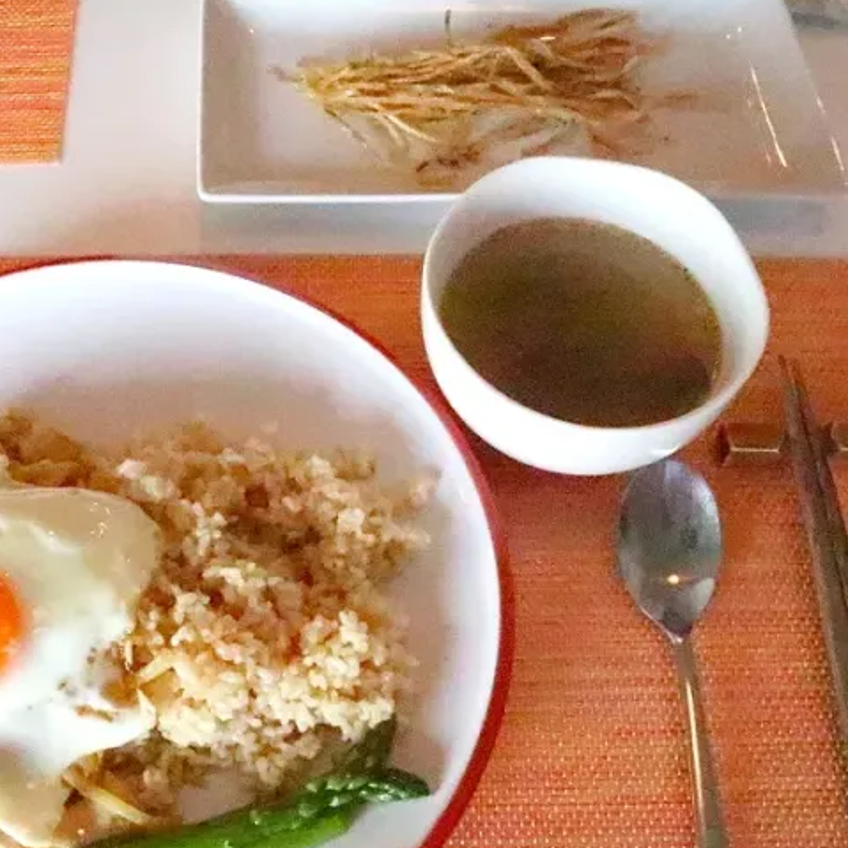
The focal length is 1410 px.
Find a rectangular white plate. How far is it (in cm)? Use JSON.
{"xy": [411, 9], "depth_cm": 60.8}
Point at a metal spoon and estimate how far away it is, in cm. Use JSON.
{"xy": [677, 602], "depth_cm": 46.8}
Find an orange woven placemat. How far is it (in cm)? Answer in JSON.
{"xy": [618, 746], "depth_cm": 45.2}
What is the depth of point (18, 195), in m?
0.577
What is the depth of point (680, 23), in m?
0.601
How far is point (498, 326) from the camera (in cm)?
48.2
